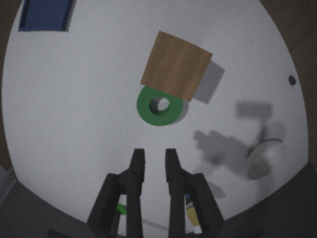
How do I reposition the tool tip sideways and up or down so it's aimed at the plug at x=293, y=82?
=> 28.1cm to the right, then 6.9cm up.
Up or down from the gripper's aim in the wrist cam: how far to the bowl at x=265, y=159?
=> 14.9cm down.
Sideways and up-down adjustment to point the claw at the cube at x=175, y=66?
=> 2.2cm to the right, then 7.0cm up.
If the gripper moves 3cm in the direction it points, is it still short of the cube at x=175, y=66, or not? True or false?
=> True.
